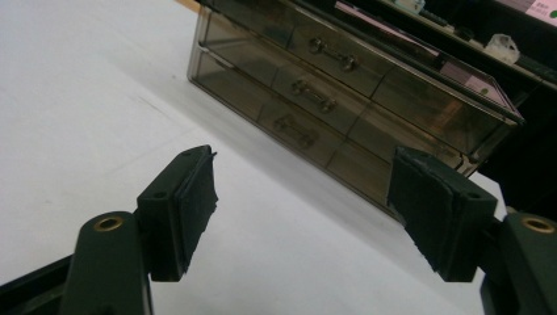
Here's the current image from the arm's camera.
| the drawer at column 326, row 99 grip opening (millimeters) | 27 |
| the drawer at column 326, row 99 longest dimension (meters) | 0.07 |
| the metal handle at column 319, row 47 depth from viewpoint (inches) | 8 |
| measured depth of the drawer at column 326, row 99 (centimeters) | 21 |
